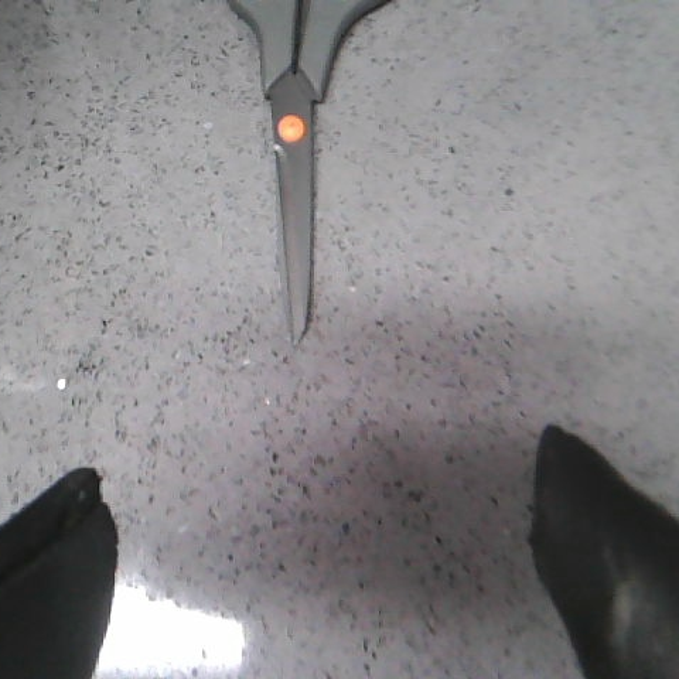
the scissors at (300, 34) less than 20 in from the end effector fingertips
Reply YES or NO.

YES

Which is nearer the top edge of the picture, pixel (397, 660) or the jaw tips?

the jaw tips

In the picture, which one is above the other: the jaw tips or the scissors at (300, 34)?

the scissors at (300, 34)

